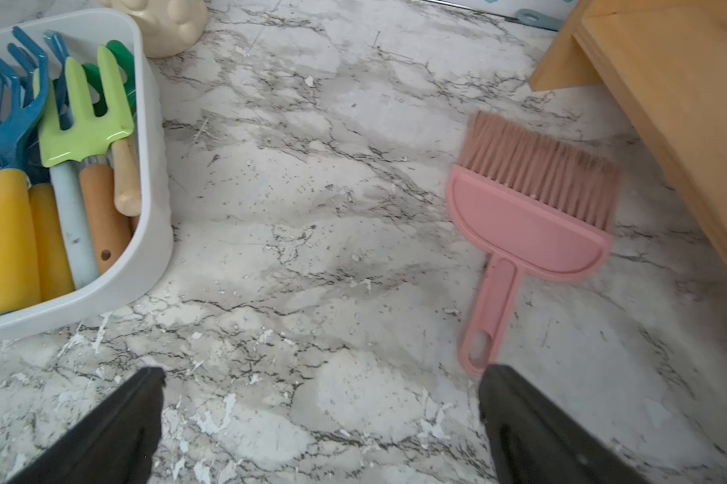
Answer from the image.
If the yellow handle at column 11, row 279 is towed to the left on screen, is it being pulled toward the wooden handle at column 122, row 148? no
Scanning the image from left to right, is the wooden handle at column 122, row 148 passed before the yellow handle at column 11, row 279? no
